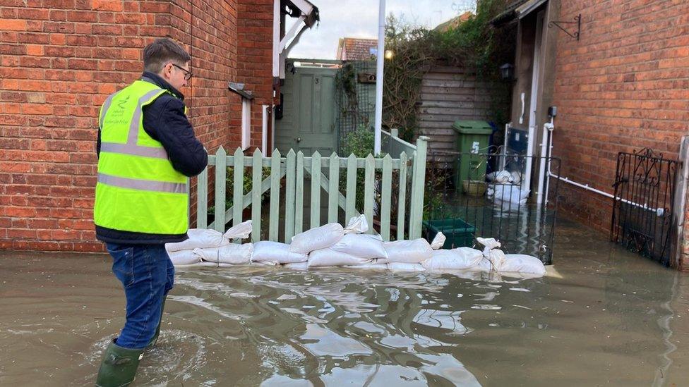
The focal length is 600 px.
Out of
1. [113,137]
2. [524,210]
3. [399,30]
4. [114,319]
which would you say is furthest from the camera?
[399,30]

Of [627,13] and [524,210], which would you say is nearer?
[627,13]

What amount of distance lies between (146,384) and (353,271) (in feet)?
8.54

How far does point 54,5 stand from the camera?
17.6ft

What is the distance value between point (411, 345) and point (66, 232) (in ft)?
11.8

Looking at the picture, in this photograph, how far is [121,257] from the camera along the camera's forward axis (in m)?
2.98

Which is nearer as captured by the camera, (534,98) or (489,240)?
(489,240)

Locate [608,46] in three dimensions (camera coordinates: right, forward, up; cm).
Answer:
(348, 790, 195)

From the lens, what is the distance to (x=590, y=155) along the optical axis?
8336mm

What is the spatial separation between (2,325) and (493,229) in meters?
5.68

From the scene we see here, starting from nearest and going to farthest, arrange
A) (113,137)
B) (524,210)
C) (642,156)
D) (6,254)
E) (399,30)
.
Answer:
1. (113,137)
2. (6,254)
3. (642,156)
4. (524,210)
5. (399,30)

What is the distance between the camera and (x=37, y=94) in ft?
17.9

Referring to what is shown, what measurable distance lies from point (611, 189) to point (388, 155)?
11.2 feet

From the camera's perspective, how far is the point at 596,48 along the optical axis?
27.1ft

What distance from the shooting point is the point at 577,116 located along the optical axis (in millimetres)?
8805

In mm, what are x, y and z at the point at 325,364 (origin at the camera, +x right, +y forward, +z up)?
(-112, 3467, -993)

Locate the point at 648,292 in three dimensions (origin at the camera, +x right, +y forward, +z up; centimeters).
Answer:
(266, 524, -86)

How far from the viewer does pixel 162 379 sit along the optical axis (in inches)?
125

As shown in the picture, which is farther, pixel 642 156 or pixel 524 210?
pixel 524 210

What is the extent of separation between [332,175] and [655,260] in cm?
355

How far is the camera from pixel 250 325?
4.04 meters

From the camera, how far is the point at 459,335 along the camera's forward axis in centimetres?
400

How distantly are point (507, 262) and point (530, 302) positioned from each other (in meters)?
0.89
